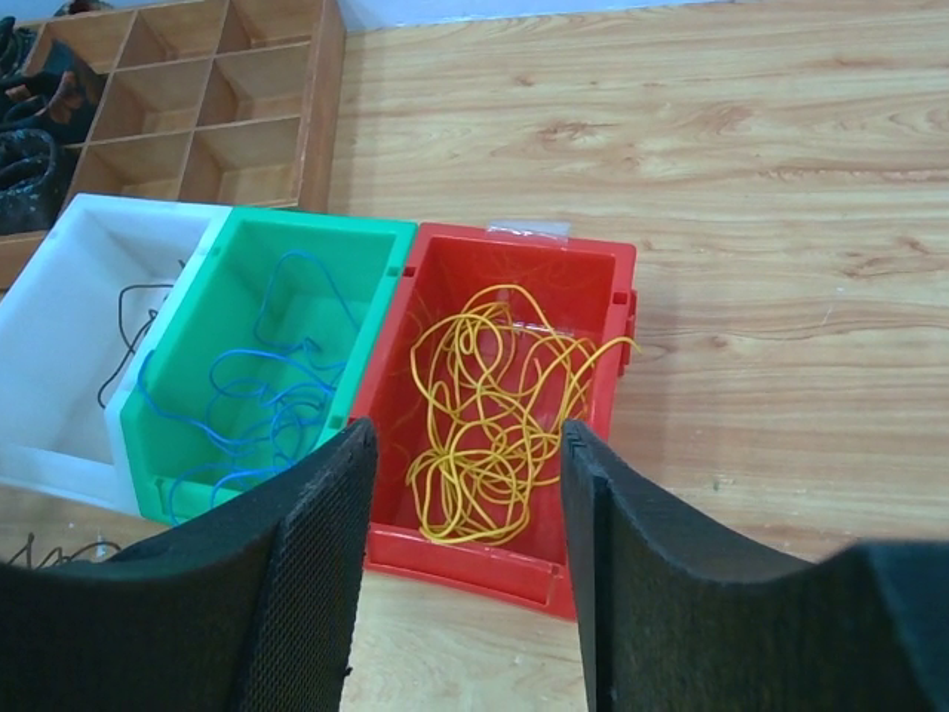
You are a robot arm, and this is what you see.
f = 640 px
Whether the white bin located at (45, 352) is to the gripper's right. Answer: No
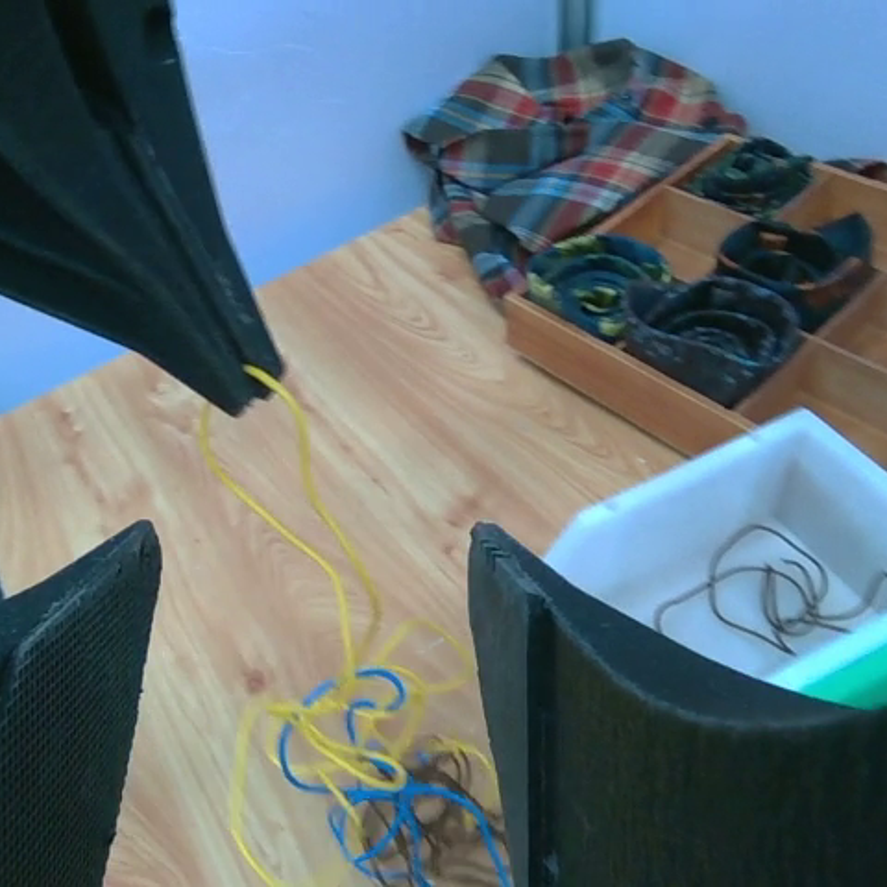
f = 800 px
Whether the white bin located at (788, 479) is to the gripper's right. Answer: Yes
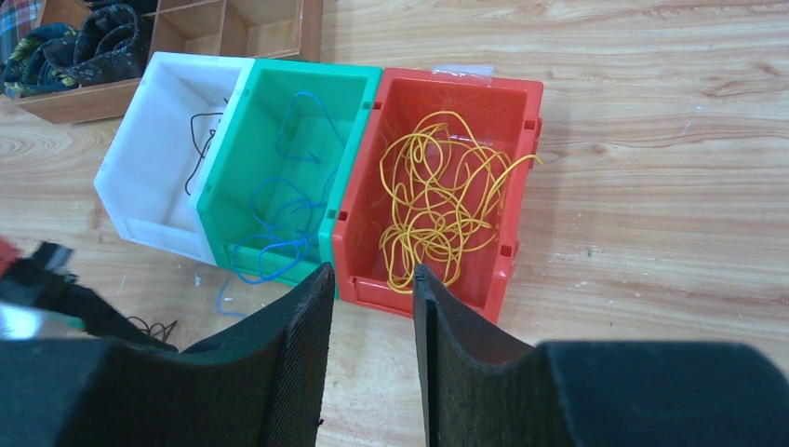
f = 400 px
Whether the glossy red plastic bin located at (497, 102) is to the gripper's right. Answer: Yes
